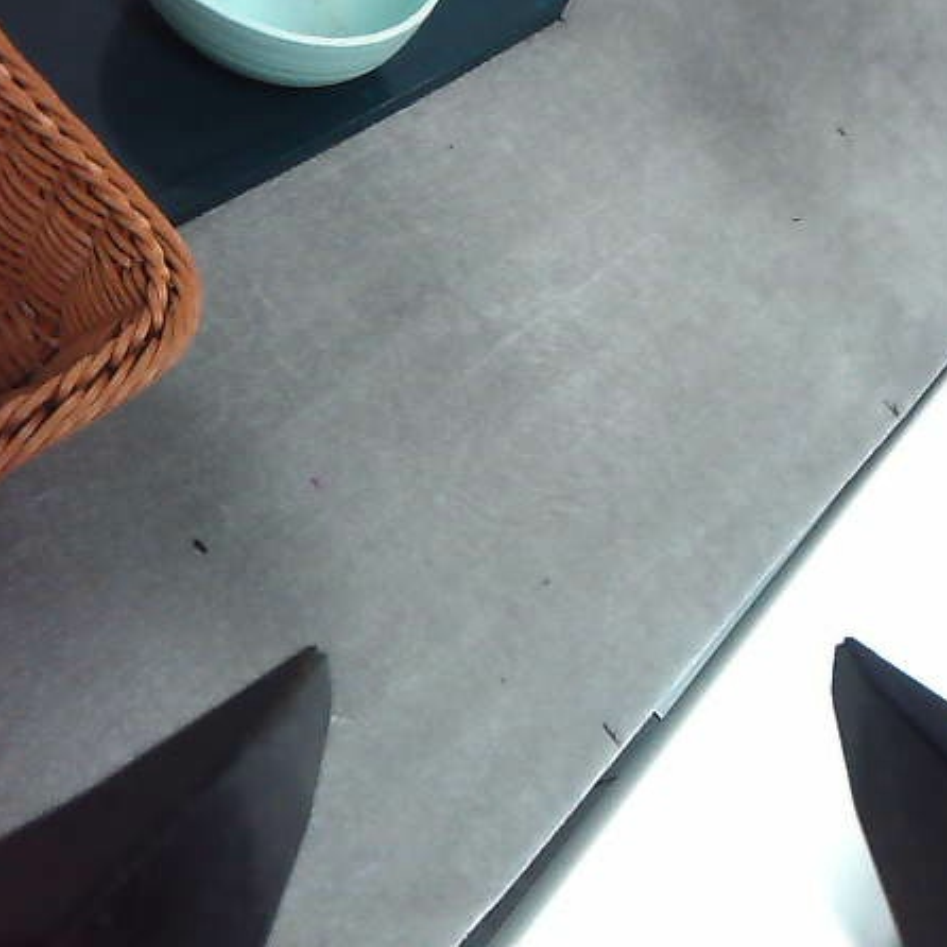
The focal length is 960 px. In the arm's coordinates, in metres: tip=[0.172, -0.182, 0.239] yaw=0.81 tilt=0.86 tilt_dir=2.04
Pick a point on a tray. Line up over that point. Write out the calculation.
Tray: pixel (198, 130)
Spot straight below the gripper: (339, 808)
Gap right in the image ≈ -0.079 m
Gap up in the image ≈ 0.235 m
Image right, in the arm's axes = (cos(yaw), sin(yaw)) = (cos(0.81), sin(0.81)) = (0.689, 0.724)
Image up, in the arm's axes = (-sin(yaw), cos(yaw)) = (-0.724, 0.689)
Move = gap right * image right + gap up * image up = -0.079 * (0.689, 0.724) + 0.235 * (-0.724, 0.689) = (-0.225, 0.105) m
New position = tip + move = (0.172, -0.182) + (-0.225, 0.105) = (-0.053, -0.077) m
Distance to move = sqrt((-0.225)^2 + 0.105^2) = 0.248 m
Lined up before the move (within 0.02 m)? 0.248 >= 0.02, so no
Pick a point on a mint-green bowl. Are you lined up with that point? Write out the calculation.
Mint-green bowl: pixel (298, 7)
Spot straight below the gripper: (339, 808)
Gap right in the image ≈ -0.052 m
Gap up in the image ≈ 0.308 m
Image right, in the arm's axes = (cos(yaw), sin(yaw)) = (cos(0.81), sin(0.81)) = (0.689, 0.724)
Image up, in the arm's axes = (-sin(yaw), cos(yaw)) = (-0.724, 0.689)
Move = gap right * image right + gap up * image up = -0.052 * (0.689, 0.724) + 0.308 * (-0.724, 0.689) = (-0.259, 0.175) m
New position = tip + move = (0.172, -0.182) + (-0.259, 0.175) = (-0.087, -0.007) m
Distance to move = sqrt((-0.259)^2 + 0.175^2) = 0.313 m
Lined up (within 0.02 m)? 0.313 >= 0.02, so no
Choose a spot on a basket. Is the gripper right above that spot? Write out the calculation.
Basket: pixel (43, 287)
Spot straight below the gripper: (339, 808)
Gap right in the image ≈ -0.112 m
Gap up in the image ≈ 0.148 m
Image right, in the arm's axes = (cos(yaw), sin(yaw)) = (cos(0.81), sin(0.81)) = (0.689, 0.724)
Image up, in the arm's axes = (-sin(yaw), cos(yaw)) = (-0.724, 0.689)
Move = gap right * image right + gap up * image up = -0.112 * (0.689, 0.724) + 0.148 * (-0.724, 0.689) = (-0.184, 0.021) m
New position = tip + move = (0.172, -0.182) + (-0.184, 0.021) = (-0.012, -0.161) m
Distance to move = sqrt((-0.184)^2 + 0.021^2) = 0.185 m
Lined up (within 0.02 m)? 0.185 >= 0.02, so no
